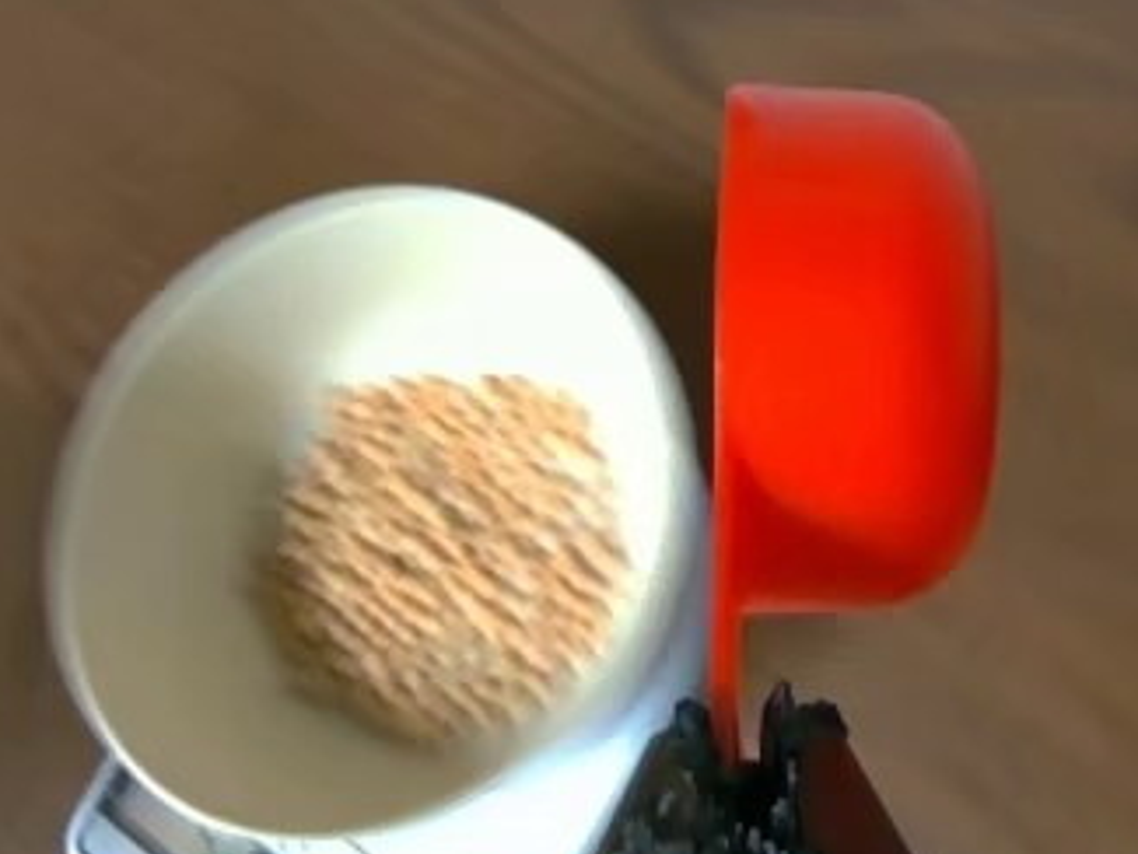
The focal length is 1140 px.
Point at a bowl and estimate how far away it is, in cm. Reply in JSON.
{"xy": [362, 502], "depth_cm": 34.3}
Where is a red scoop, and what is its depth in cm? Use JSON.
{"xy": [852, 344], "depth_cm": 10.1}
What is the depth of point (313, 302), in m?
0.331
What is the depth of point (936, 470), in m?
0.102
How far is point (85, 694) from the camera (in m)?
0.279
